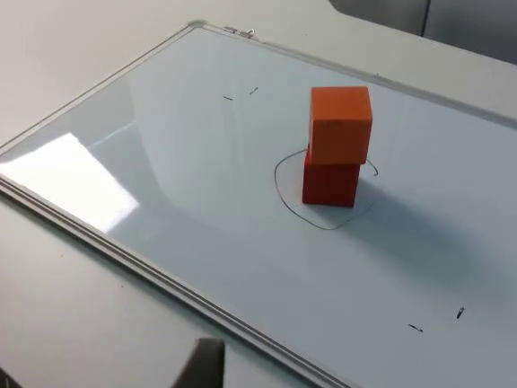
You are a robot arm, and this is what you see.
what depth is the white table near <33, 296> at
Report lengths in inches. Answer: 19.1 in
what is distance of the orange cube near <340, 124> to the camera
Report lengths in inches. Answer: 18.2 in
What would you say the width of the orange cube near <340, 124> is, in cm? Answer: 5.0 cm
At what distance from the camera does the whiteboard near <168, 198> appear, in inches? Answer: 21.8 in
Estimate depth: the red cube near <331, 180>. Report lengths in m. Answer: 0.509 m
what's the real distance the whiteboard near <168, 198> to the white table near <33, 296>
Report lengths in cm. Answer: 15.9 cm
